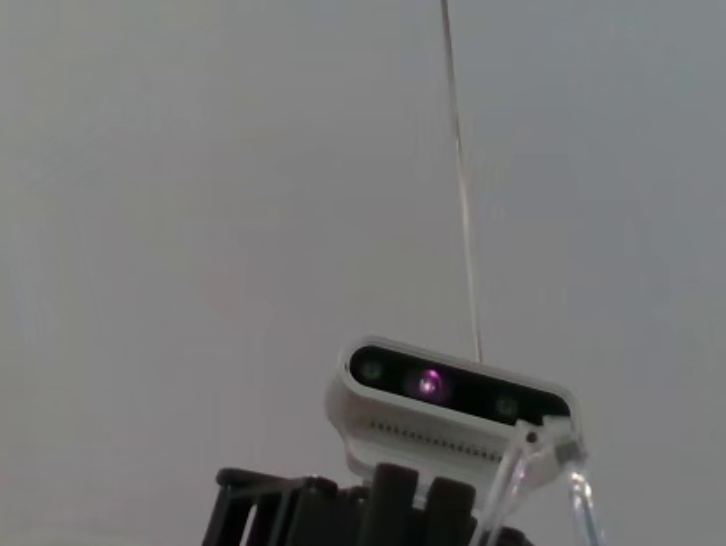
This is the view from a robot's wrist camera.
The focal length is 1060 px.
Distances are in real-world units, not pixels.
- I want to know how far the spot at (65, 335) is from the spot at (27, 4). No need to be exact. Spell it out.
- Twenty-five centimetres.
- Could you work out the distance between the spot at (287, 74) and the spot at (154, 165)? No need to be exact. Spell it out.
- Twelve centimetres.
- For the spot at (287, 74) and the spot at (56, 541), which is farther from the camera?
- The spot at (287, 74).
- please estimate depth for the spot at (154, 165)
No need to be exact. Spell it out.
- Seventy-six centimetres.
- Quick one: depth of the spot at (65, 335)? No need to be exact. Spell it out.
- Seventy-five centimetres.
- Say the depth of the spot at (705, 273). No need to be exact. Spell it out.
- Seventy-three centimetres.
